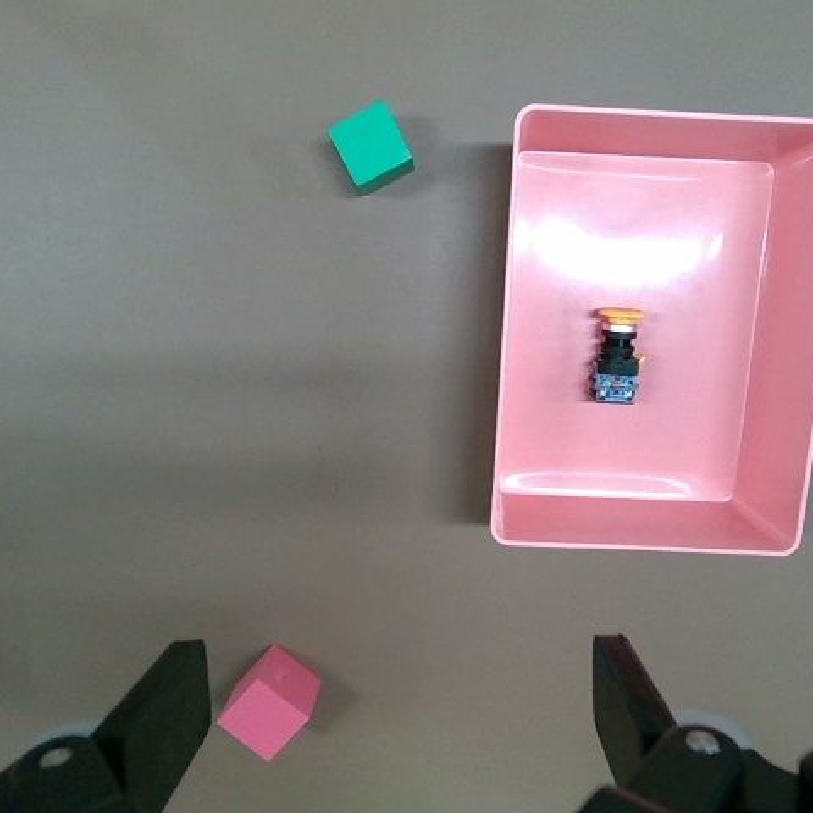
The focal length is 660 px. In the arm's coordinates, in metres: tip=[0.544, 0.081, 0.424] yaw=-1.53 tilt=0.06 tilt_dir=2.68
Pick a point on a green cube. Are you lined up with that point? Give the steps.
Green cube: pixel (370, 144)
Spot straight below the gripper: (441, 395)
Gap right in the picture ≈ -0.052 m
Gap up in the picture ≈ 0.202 m
Picture right, in the arm's axes = (cos(yaw), sin(yaw)) = (cos(-1.53), sin(-1.53)) = (0.041, -0.999)
Picture up, in the arm's axes = (-sin(yaw), cos(yaw)) = (0.999, 0.041)
Move = gap right * picture right + gap up * picture up = -0.052 * (0.041, -0.999) + 0.202 * (0.999, 0.041) = (0.200, 0.060) m
Target = tip + move = (0.544, 0.081) + (0.200, 0.060) = (0.744, 0.141) m
Distance to move = sqrt(0.200^2 + 0.060^2) = 0.209 m
Lined up (within 0.02 m)? 0.209 >= 0.02, so no
